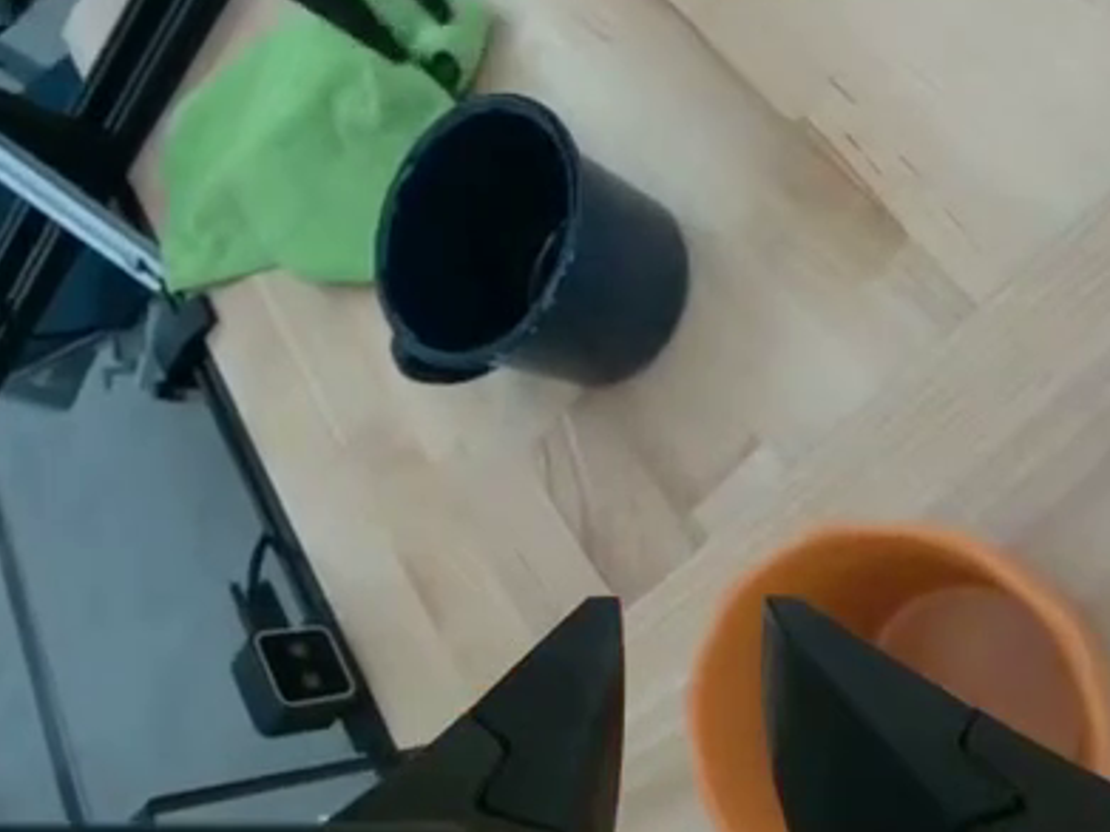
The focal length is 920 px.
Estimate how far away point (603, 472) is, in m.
0.399
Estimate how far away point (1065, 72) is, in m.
0.311
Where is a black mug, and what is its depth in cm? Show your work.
Pixel: (484, 211)
Opposite edges: (378, 236), (682, 242)
Span in the image = √((682 − 378)² + (242 − 236)²) = 304 px
Actual span ≈ 12.0 cm
Distance from the camera = focal length × actual span / span in the image = 920 × 12.0 / 304 = 36.3 cm
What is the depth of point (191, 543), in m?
2.021
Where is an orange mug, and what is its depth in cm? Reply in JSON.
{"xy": [1017, 663], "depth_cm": 25.3}
